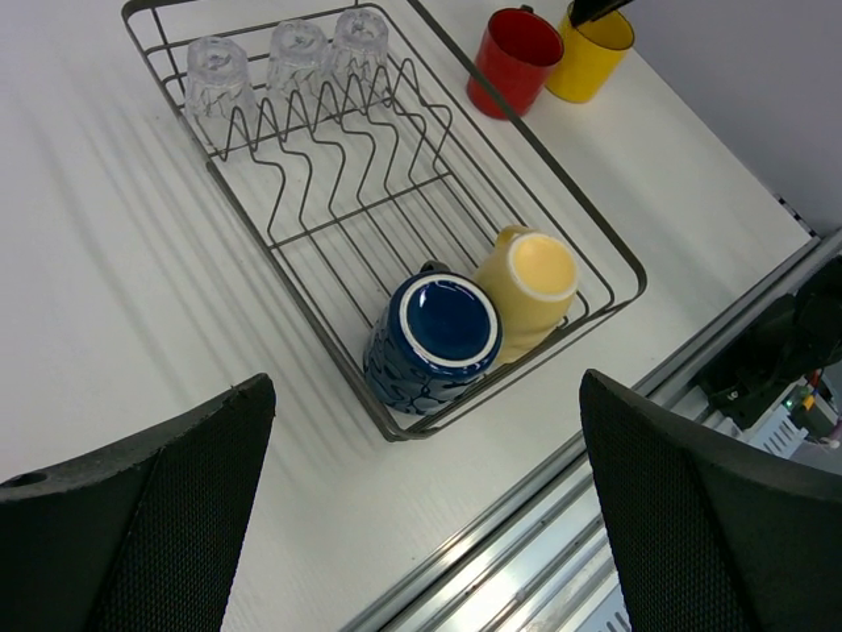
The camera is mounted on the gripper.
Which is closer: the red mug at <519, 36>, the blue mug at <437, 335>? blue mug
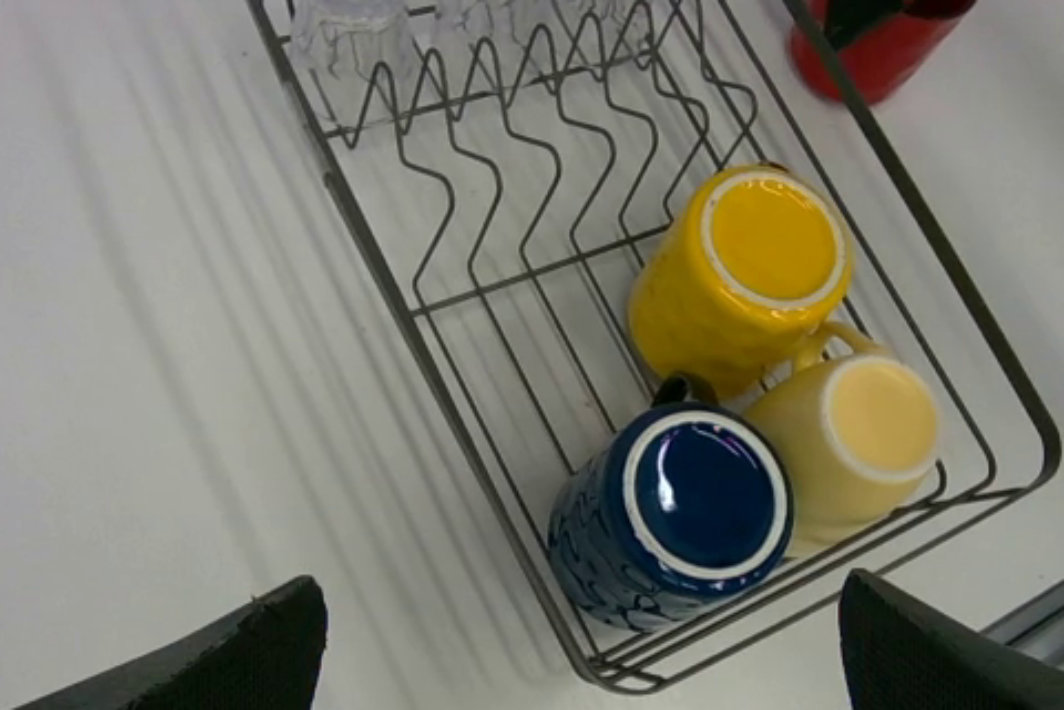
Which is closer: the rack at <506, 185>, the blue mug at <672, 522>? blue mug
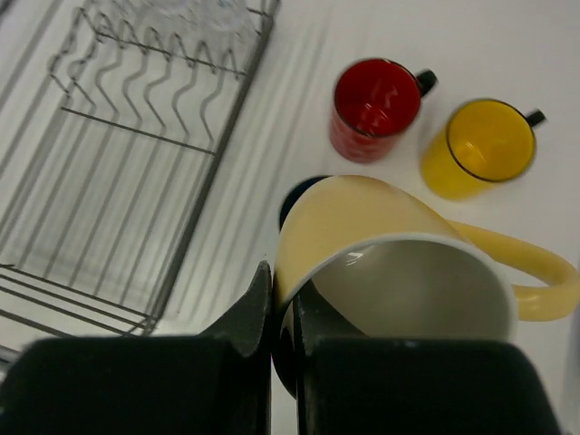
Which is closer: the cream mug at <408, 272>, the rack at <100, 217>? cream mug
